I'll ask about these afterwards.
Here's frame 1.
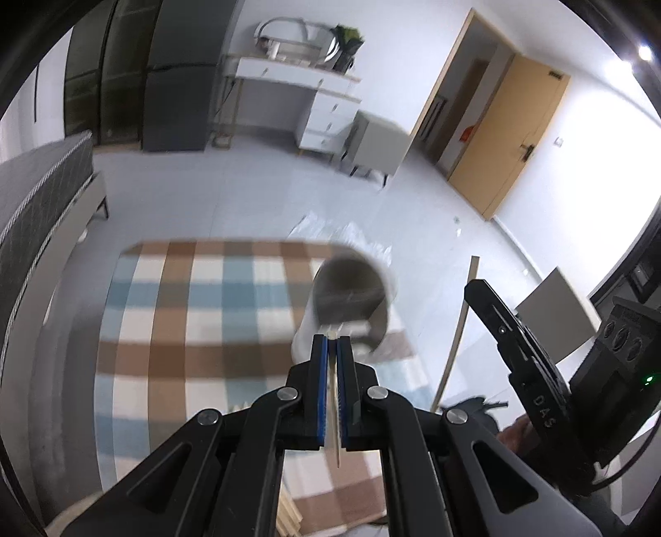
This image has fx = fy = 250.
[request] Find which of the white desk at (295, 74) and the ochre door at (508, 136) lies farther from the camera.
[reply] ochre door
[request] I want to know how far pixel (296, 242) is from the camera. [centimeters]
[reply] 59
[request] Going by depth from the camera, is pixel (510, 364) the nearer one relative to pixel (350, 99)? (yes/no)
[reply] yes
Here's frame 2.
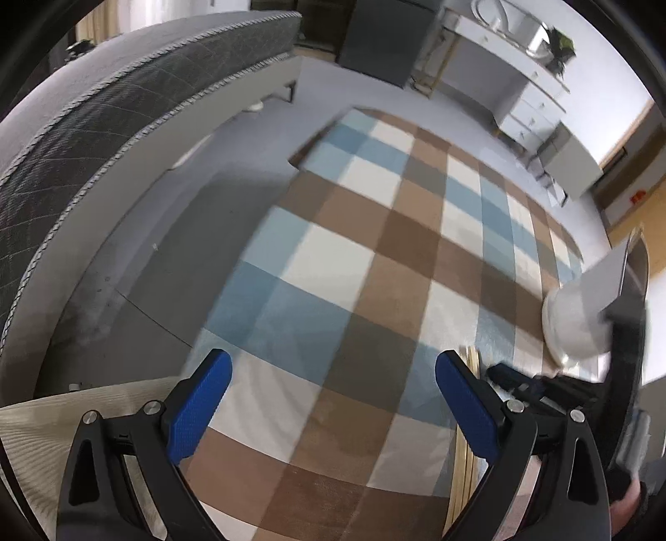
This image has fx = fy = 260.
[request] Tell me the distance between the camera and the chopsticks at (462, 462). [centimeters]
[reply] 16
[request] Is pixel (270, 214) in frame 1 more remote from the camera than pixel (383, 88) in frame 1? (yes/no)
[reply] no
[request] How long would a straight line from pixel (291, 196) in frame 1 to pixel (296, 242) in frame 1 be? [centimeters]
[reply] 90
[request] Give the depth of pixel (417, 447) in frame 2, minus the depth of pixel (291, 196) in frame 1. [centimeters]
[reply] -122
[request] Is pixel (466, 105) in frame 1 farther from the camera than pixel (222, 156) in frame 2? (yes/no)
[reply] yes
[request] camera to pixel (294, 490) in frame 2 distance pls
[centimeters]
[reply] 14
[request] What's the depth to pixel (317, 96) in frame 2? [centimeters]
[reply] 99
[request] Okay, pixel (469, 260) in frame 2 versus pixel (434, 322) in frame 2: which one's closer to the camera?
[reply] pixel (434, 322) in frame 2
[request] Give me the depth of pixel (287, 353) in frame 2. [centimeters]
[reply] 18
